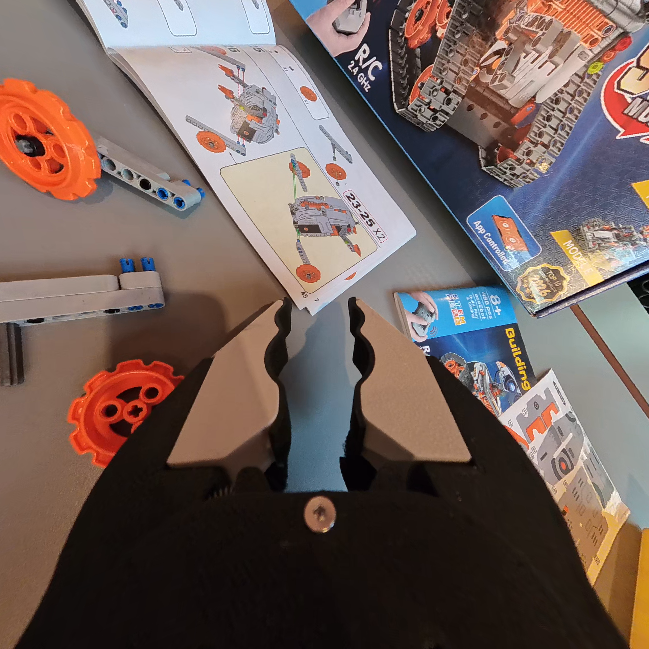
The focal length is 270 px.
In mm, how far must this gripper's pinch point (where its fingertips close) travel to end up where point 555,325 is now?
261

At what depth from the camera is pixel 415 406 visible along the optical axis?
2.98 inches

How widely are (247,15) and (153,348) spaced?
241 mm

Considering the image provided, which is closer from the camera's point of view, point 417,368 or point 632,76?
point 417,368

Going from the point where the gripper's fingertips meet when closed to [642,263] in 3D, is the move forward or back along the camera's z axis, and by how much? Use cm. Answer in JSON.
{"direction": "forward", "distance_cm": 2.2}

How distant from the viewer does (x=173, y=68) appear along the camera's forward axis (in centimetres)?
15.7

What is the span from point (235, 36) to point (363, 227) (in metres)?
0.16

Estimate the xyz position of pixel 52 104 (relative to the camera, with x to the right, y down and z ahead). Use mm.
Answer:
(-101, -82, 101)

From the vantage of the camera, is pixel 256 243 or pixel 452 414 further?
pixel 256 243

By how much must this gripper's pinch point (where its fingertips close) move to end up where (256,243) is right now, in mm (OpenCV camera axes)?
(-38, -34, 5)

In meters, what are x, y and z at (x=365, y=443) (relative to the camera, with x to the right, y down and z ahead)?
(0.011, 0.032, 0.072)

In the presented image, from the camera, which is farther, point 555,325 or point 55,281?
point 555,325

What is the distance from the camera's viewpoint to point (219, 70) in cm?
17.1

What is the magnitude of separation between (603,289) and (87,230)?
0.31m

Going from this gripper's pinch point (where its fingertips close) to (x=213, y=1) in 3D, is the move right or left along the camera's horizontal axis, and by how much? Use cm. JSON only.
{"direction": "left", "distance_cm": 7.1}

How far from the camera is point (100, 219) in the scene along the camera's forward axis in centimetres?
12.8

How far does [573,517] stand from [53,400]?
12.65 inches

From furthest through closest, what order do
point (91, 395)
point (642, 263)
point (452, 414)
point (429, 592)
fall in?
point (642, 263) > point (91, 395) > point (452, 414) > point (429, 592)

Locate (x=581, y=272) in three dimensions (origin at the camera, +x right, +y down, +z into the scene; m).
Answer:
(0.180, -0.037, 0.190)

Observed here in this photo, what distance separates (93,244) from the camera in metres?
0.12

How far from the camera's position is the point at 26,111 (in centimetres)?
10.2

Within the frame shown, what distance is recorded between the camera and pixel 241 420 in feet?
0.24

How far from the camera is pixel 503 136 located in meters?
0.18

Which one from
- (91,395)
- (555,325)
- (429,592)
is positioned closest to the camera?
(429,592)

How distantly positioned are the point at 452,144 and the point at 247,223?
156mm

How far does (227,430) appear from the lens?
7.0 cm

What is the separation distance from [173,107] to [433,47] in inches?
6.62
